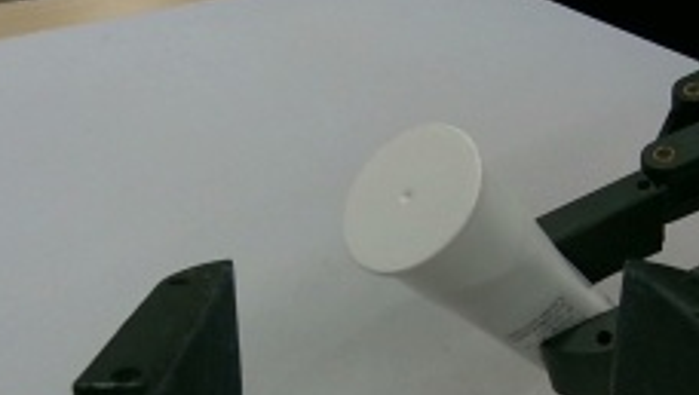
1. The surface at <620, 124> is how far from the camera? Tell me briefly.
Close to 0.400 meters.
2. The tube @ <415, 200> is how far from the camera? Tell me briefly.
Close to 0.103 meters.
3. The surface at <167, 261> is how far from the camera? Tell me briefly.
Close to 0.250 meters.
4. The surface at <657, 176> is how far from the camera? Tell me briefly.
Close to 0.156 meters.
